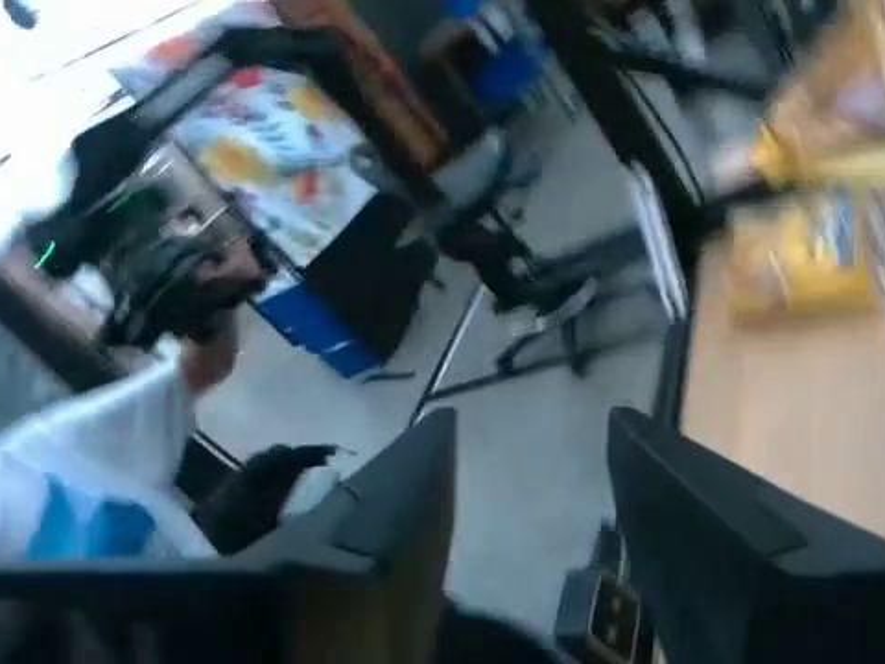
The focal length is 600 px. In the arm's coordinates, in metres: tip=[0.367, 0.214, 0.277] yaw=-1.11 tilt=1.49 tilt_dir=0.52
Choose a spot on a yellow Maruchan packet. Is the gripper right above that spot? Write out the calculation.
Yellow Maruchan packet: at (801, 266)
Going straight down, the gripper lands: below the image
Offset right in the image ≈ 0.136 m
Offset up in the image ≈ 0.357 m
Image right, in the arm's axes = (cos(yaw), sin(yaw)) = (cos(-1.11), sin(-1.11)) = (0.445, -0.896)
Image up, in the arm's axes = (-sin(yaw), cos(yaw)) = (0.896, 0.445)
Move = offset right × image right + offset up × image up = 0.136 × (0.445, -0.896) + 0.357 × (0.896, 0.445) = (0.380, 0.037) m
Goal = tip + move = (0.367, 0.214) + (0.380, 0.037) = (0.747, 0.251) m
Length of the move = √(0.380² + 0.037²) = 0.382 m
Lined up (within 0.02 m)? 0.382 ≥ 0.02, so no
